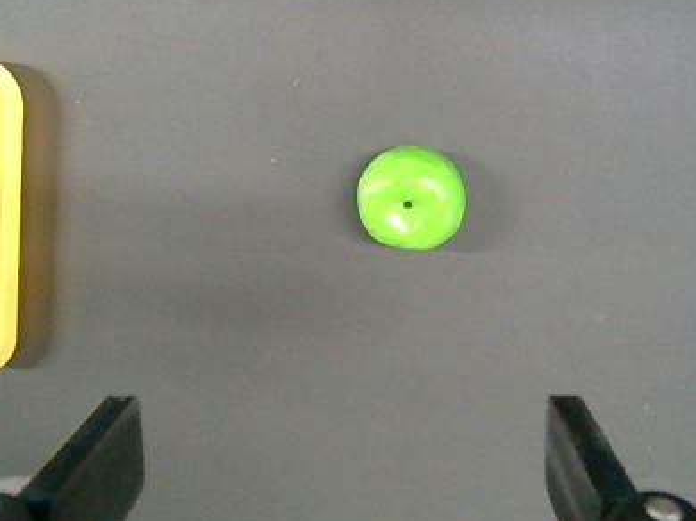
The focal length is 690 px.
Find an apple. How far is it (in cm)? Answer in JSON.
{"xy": [409, 193], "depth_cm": 47.4}
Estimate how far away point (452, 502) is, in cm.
59.2
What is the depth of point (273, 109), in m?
0.544
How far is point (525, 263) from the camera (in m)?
0.550
